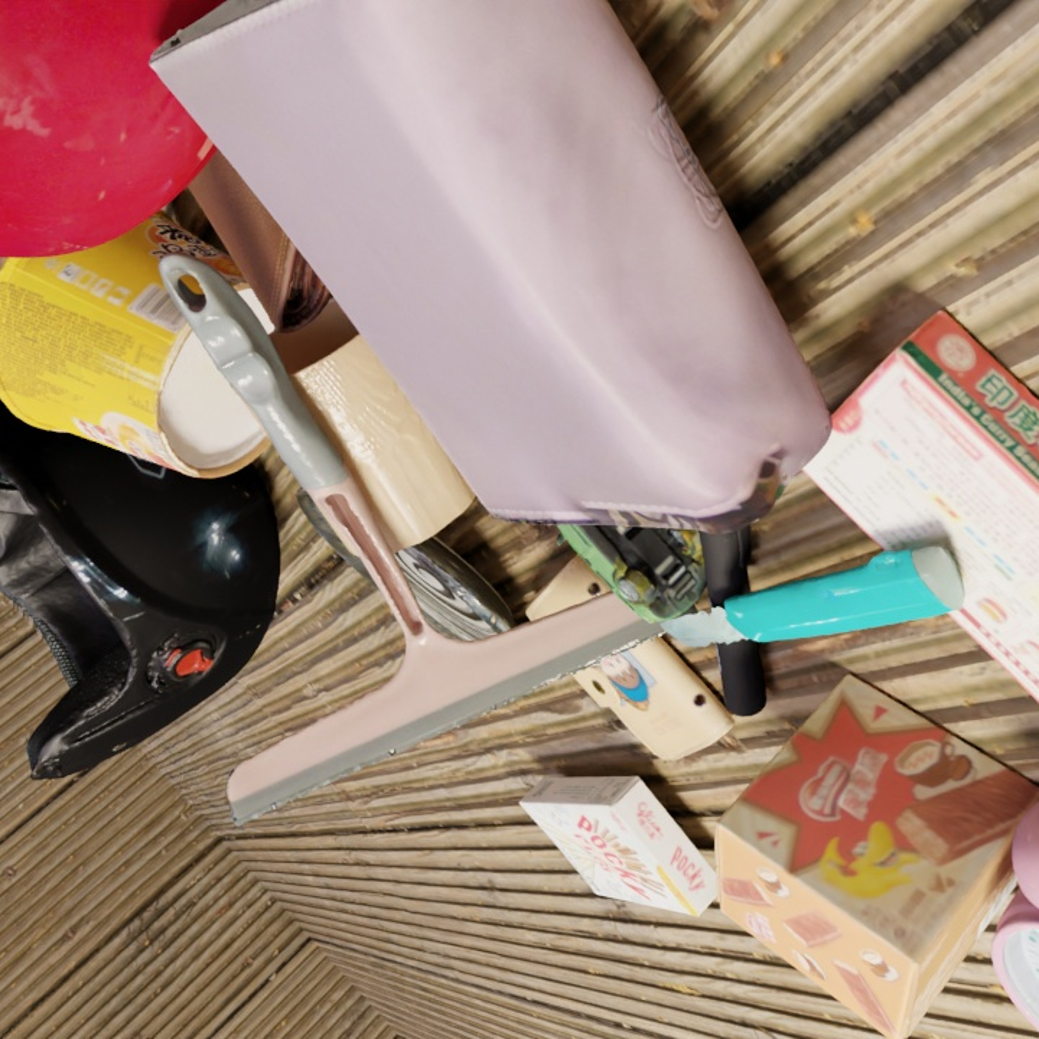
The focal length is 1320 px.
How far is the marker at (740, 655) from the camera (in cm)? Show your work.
Edge pixels: (725, 533), (746, 716)
Actual span parallel to the image plane ≈ 8.0 cm
Span in the image = √((746 − 725)² + (716 − 533)²) = 184 px
Distance = focal length × actual span ÷ span in the image = 1320 × 8.0 ÷ 184 = 57.4 cm
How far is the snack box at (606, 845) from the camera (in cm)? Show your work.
Edge pixels: (572, 777), (690, 915)
Actual span parallel to the image plane ≈ 11.2 cm
Span in the image = √((690 − 572)² + (915 − 777)²) = 182 px
Distance = focal length × actual span ÷ span in the image = 1320 × 11.2 ÷ 182 = 81.2 cm
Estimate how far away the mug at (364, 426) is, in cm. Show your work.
Edge pixels: (315, 322), (440, 532)
Actual span parallel to the image plane ≈ 12.1 cm
Span in the image = √((440 − 315)² + (532 − 322)²) = 244 px
Distance = focal length × actual span ÷ span in the image = 1320 × 12.1 ÷ 244 = 65.5 cm
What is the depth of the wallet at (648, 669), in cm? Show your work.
Edge pixels: (544, 586), (713, 745)
Actual span parallel to the image plane ≈ 12.0 cm
Span in the image = √((713 − 544)² + (745 − 586)²) = 232 px
Distance = focal length × actual span ÷ span in the image = 1320 × 12.0 ÷ 232 = 68.3 cm
